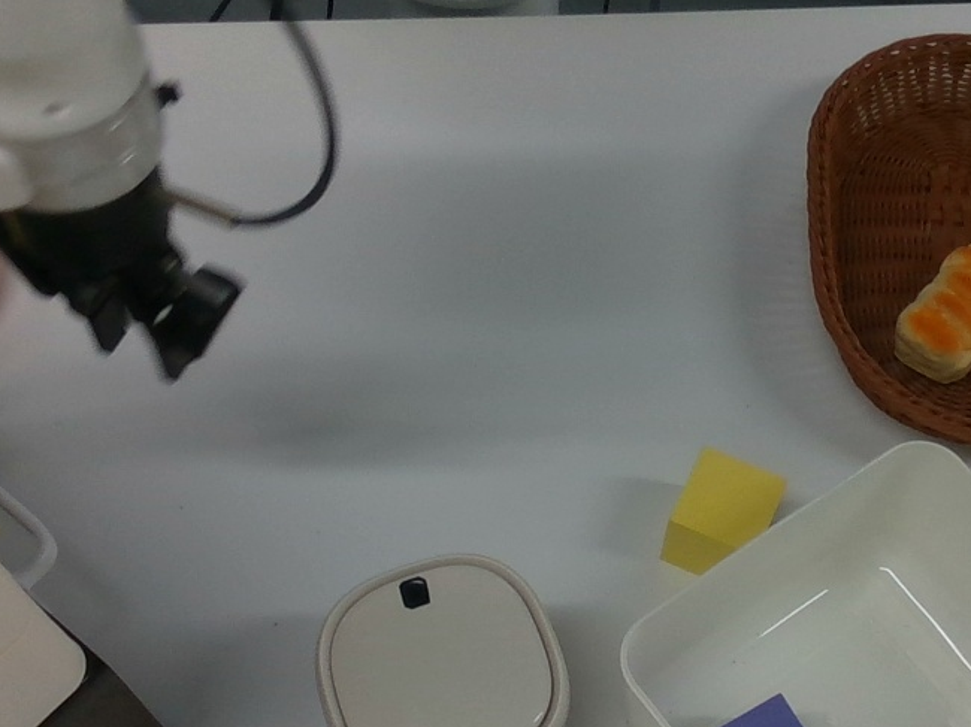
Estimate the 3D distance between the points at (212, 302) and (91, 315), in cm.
10.5
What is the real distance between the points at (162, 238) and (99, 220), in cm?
4.5
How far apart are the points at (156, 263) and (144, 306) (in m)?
0.04
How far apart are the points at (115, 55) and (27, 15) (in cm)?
5.4
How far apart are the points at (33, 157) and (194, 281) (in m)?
0.13
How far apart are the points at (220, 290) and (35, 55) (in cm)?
17.9
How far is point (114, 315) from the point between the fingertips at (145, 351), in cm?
2.6
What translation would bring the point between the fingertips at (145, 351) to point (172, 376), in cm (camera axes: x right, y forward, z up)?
1.8, -1.0, -1.5
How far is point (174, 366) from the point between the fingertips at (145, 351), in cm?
2.8
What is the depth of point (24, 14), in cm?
47.2
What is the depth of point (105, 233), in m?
0.60
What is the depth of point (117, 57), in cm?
52.6
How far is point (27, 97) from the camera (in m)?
0.51
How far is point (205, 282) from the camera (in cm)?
65.7
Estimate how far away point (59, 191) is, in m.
0.56
